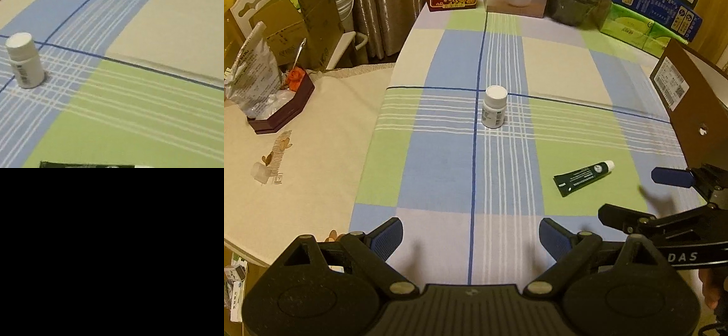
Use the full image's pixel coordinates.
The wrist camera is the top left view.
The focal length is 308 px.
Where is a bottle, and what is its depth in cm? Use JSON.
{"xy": [24, 67], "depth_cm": 26.1}
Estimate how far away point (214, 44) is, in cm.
28.7
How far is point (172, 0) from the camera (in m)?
0.348
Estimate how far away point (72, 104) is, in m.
0.257
